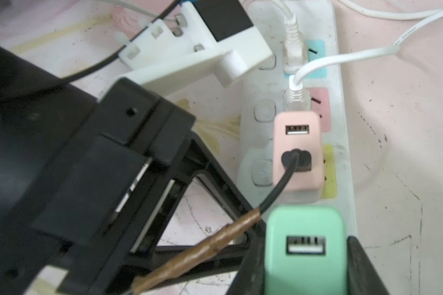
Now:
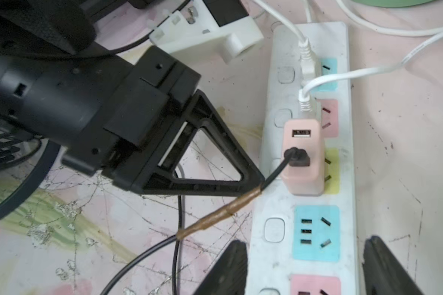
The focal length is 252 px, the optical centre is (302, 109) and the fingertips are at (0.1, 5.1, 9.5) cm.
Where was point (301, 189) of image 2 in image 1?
[300, 198]
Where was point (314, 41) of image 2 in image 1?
[299, 20]
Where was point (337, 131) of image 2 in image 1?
[330, 124]
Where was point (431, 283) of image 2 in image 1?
[436, 287]
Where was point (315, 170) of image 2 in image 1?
[318, 174]
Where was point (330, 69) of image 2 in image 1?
[317, 53]
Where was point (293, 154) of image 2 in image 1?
[297, 159]
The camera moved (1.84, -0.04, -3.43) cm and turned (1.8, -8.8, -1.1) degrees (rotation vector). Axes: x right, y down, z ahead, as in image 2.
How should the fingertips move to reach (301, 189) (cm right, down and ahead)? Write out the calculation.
Match in image 1: (300, 198)
Lens distortion: small
Corrected for the turn = (300, 198) rotated by (-1.8, 8.8, 1.1) degrees = (337, 208)
Parallax in x = 337 - 301 = 36 px
Pixels from centre = 337 - 302 = 35 px
Depth = (focal length * move right - pixels from centre * move ahead) / parallax = (252 * 1.84 - 35 * (-3.43)) / 36 = (463.68 - (-120.05)) / 36 = 583.73 / 36 = 16.2 cm
Right of the camera: about 0.0 cm
Down from the camera: about 4.8 cm
Offset = (right, down, depth) - fingertips = (0.0, 4.8, 16.2) - (0.1, 5.1, 9.5) = (-0.1, -0.3, 6.7) cm
Between the fingers? no
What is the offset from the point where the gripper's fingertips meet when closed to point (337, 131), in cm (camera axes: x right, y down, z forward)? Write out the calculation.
Match in image 1: (330, 124)
Lens distortion: small
Corrected for the turn = (330, 124) rotated by (-1.8, 8.8, 1.1) degrees = (370, 133)
Parallax in x = 370 - 337 = 33 px
Pixels from centre = 370 - 302 = 68 px
Depth = (focal length * move right - pixels from centre * move ahead) / parallax = (252 * 1.84 - 68 * (-3.43)) / 33 = (463.68 - (-233.24)) / 33 = 696.92 / 33 = 21.1 cm
Right of the camera: about 3.0 cm
Down from the camera: about 1.7 cm
Offset = (right, down, depth) - fingertips = (3.0, 1.7, 21.1) - (0.1, 5.1, 9.5) = (2.9, -3.4, 11.6) cm
Between the fingers? no
